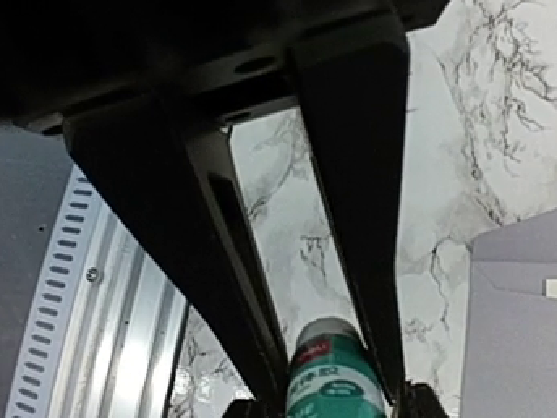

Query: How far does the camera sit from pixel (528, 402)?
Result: 0.294 m
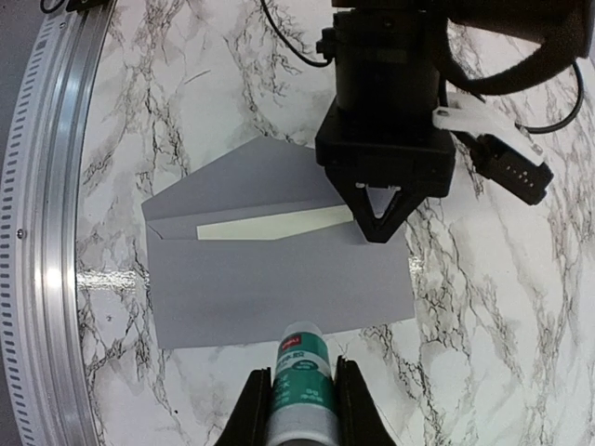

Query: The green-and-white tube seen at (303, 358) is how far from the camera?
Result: 0.094 m
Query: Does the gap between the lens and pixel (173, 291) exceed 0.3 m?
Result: nope
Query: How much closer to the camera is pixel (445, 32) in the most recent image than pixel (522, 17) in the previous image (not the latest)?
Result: 0.269 m
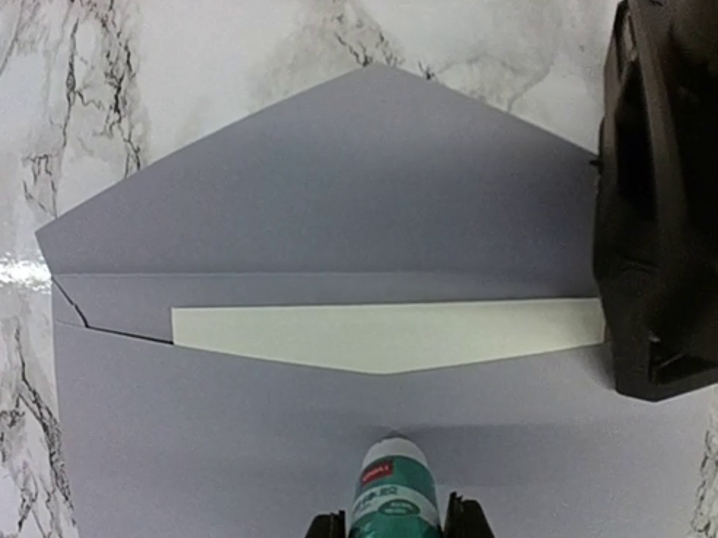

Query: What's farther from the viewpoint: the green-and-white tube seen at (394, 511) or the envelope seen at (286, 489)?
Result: the envelope
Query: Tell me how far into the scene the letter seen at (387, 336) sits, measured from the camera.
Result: 0.142 m
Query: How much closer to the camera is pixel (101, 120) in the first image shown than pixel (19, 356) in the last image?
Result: 0.060 m
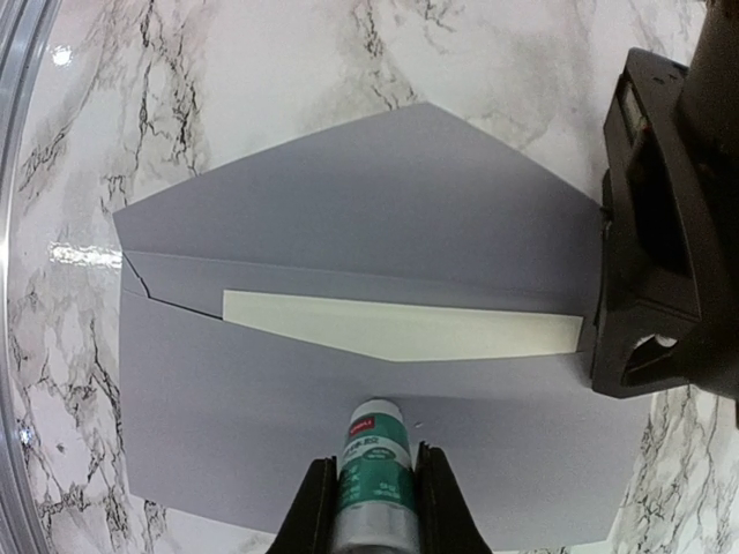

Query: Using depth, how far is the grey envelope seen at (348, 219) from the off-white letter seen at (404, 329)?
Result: 0.041 m
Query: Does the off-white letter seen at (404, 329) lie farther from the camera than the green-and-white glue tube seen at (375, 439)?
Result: yep
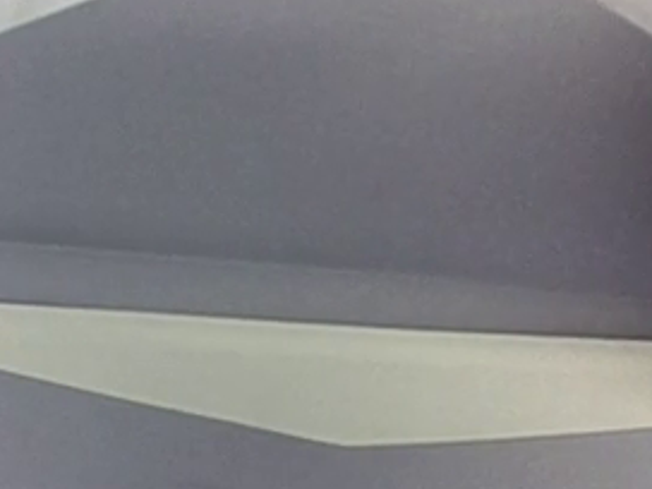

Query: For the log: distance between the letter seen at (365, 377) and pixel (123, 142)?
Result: 0.055 m
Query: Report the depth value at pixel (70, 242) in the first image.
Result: 0.408 m
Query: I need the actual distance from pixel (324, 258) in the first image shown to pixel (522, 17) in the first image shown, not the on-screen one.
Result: 0.241 m
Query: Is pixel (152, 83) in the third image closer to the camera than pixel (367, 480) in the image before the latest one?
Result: nope
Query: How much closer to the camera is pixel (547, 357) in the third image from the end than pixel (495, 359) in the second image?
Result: 0.108 m
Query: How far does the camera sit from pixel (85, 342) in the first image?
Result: 0.375 m
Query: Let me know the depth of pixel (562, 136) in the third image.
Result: 0.138 m
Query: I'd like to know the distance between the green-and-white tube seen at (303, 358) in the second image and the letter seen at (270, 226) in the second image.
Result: 0.173 m
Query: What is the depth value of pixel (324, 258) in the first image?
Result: 0.357 m
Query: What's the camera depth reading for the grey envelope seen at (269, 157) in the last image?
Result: 0.131 m
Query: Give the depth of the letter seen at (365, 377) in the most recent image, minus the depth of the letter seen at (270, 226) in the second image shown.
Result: -0.128 m
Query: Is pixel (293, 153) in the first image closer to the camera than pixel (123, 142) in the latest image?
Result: nope
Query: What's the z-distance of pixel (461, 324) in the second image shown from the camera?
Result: 0.252 m
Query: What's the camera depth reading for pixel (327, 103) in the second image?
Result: 0.280 m
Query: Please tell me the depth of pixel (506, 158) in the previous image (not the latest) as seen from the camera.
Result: 0.129 m
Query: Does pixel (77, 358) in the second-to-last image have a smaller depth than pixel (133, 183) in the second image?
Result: yep
